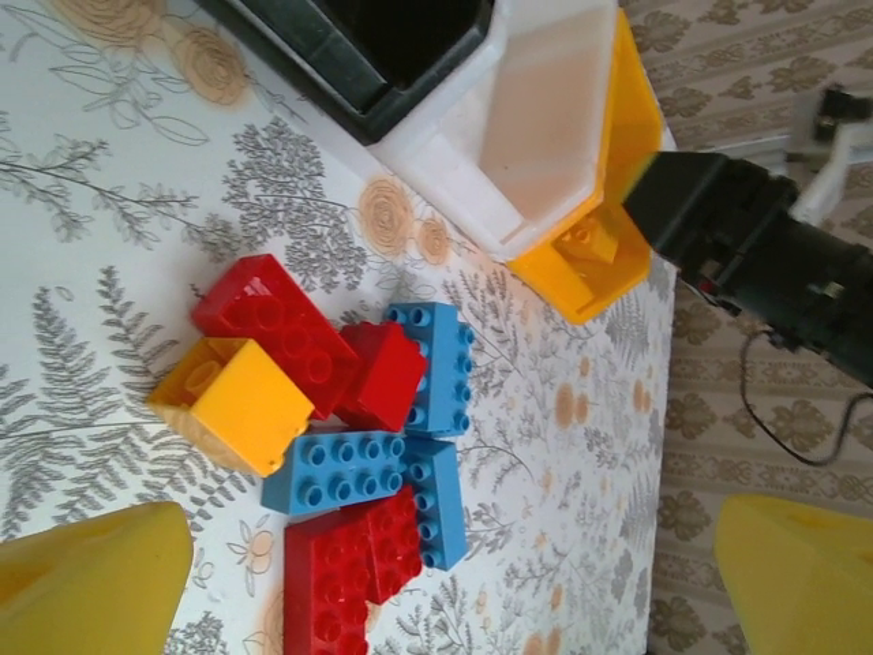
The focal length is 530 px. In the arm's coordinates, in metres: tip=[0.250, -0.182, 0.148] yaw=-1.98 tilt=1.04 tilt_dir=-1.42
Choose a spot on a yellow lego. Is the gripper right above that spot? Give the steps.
Yellow lego: pixel (225, 396)
Spot straight below the gripper: (110, 445)
Error right in the image ≈ 0.021 m
Error up in the image ≈ 0.016 m
Image right, in the arm's axes = (cos(yaw), sin(yaw)) = (cos(-1.98), sin(-1.98)) = (-0.398, -0.917)
Image up, in the arm's axes = (-sin(yaw), cos(yaw)) = (0.917, -0.398)
Move = error right · image right + error up · image up = 0.021 · (-0.398, -0.917) + 0.016 · (0.917, -0.398) = (0.006, -0.026) m
New position = tip + move = (0.250, -0.182) + (0.006, -0.026) = (0.256, -0.208) m
Distance to move = √(0.006² + (-0.026)²) = 0.027 m
Lined up (within 0.02 m)? 0.027 ≥ 0.02, so no
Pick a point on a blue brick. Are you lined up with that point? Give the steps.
Blue brick: pixel (332, 470)
Spot straight below the gripper: (110, 445)
Error right in the image ≈ 0.078 m
Error up in the image ≈ -0.021 m
Image right, in the arm's axes = (cos(yaw), sin(yaw)) = (cos(-1.98), sin(-1.98)) = (-0.398, -0.917)
Image up, in the arm's axes = (-sin(yaw), cos(yaw)) = (0.917, -0.398)
Move = error right · image right + error up · image up = 0.078 · (-0.398, -0.917) + (-0.021) · (0.917, -0.398) = (-0.050, -0.063) m
New position = tip + move = (0.250, -0.182) + (-0.050, -0.063) = (0.200, -0.245) m
Distance to move = √((-0.050)² + (-0.063)²) = 0.080 m
Lined up (within 0.02 m)? 0.080 ≥ 0.02, so no
